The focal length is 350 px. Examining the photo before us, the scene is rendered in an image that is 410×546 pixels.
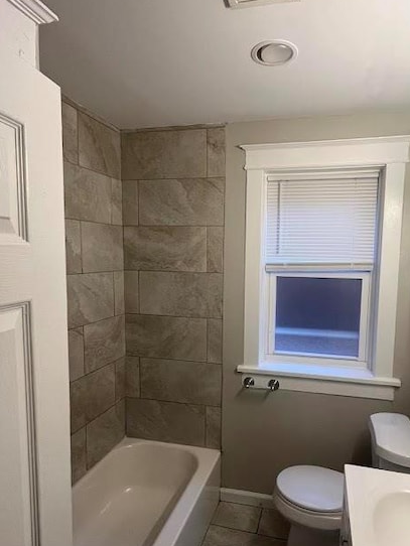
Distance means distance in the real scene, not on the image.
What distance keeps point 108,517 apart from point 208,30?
8.51ft

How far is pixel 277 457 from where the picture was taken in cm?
216

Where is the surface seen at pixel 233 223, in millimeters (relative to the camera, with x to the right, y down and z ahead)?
(190, -304, 2187)

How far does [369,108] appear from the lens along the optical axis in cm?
187

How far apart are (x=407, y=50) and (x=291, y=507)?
2091 mm

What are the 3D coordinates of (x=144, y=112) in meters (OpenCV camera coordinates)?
(-0.33, -0.91, 2.09)

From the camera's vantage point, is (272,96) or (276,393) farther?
(276,393)

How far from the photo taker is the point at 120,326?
94.9 inches

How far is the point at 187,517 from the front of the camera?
1.75 metres

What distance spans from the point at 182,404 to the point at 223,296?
31.1 inches

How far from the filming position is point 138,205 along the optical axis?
2370 mm

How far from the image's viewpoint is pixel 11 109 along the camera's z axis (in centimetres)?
63

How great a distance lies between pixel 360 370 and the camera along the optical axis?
2.08 metres

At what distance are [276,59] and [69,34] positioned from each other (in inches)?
31.9

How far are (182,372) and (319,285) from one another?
1.07 meters

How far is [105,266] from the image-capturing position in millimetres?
2247

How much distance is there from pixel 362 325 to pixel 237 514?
56.6 inches

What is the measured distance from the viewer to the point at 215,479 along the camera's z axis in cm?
219

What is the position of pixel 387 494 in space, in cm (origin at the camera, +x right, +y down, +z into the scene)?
(65, 79, 115)

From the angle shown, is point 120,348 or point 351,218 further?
point 120,348

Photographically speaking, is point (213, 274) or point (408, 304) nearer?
point (408, 304)
